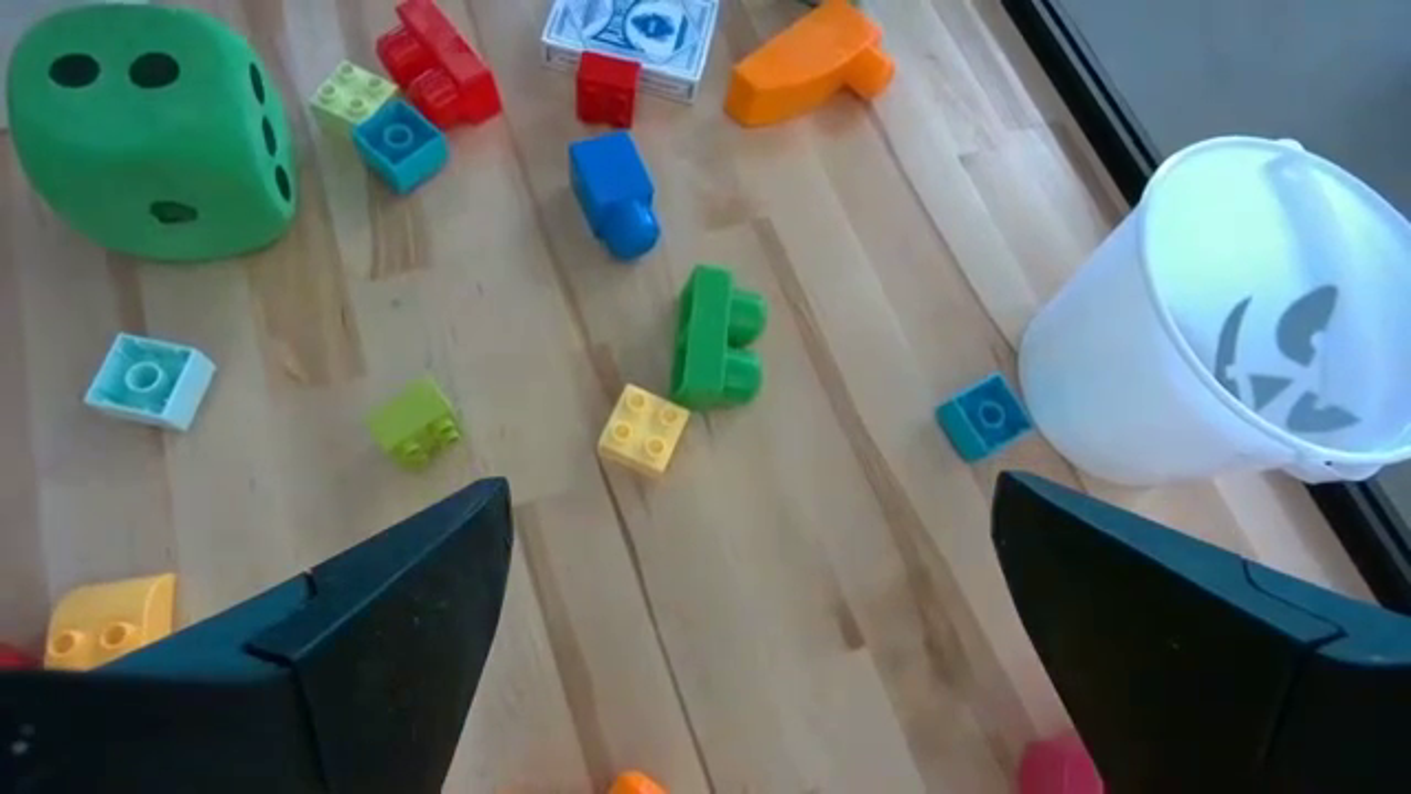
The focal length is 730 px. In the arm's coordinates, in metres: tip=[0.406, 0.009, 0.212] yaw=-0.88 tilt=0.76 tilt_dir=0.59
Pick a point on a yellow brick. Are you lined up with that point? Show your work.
Yellow brick: at (642, 431)
Where the gripper would land if lowered vertically: (680, 633)
Gap right in the picture ~ -0.019 m
Gap up in the picture ~ 0.085 m
Picture right, in the arm's axes = (cos(yaw), sin(yaw)) = (cos(-0.88), sin(-0.88)) = (0.637, -0.771)
Picture up, in the arm's axes = (-sin(yaw), cos(yaw)) = (0.771, 0.637)
Move = gap right * picture right + gap up * picture up = -0.019 * (0.637, -0.771) + 0.085 * (0.771, 0.637) = (0.053, 0.069) m
Goal = tip + move = (0.406, 0.009) + (0.053, 0.069) = (0.459, 0.078) m
Length of the move = sqrt(0.053**2 + 0.069**2) = 0.087 m
Lined up (within 0.02 m)? 0.087 >= 0.02, so no
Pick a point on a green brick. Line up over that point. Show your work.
Green brick: at (711, 338)
Where the gripper would land if lowered vertically: (680, 633)
Gap right in the picture ~ 0.009 m
Gap up in the picture ~ 0.127 m
Picture right, in the arm's axes = (cos(yaw), sin(yaw)) = (cos(-0.88), sin(-0.88)) = (0.637, -0.771)
Picture up, in the arm's axes = (-sin(yaw), cos(yaw)) = (0.771, 0.637)
Move = gap right * picture right + gap up * picture up = 0.009 * (0.637, -0.771) + 0.127 * (0.771, 0.637) = (0.104, 0.074) m
Goal = tip + move = (0.406, 0.009) + (0.104, 0.074) = (0.510, 0.083) m
Length of the move = sqrt(0.104**2 + 0.074**2) = 0.128 m
Lined up before the move (within 0.02 m)? 0.128 >= 0.02, so no
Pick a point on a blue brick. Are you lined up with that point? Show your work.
Blue brick: at (611, 190)
Where the gripper would land if lowered vertically: (680, 633)
Gap right in the picture ~ -0.040 m
Gap up in the picture ~ 0.203 m
Picture right, in the arm's axes = (cos(yaw), sin(yaw)) = (cos(-0.88), sin(-0.88)) = (0.637, -0.771)
Picture up, in the arm's axes = (-sin(yaw), cos(yaw)) = (0.771, 0.637)
Move = gap right * picture right + gap up * picture up = -0.040 * (0.637, -0.771) + 0.203 * (0.771, 0.637) = (0.131, 0.160) m
Goal = tip + move = (0.406, 0.009) + (0.131, 0.160) = (0.537, 0.169) m
Length of the move = sqrt(0.131**2 + 0.160**2) = 0.207 m
Lined up (within 0.02 m)? 0.207 >= 0.02, so no
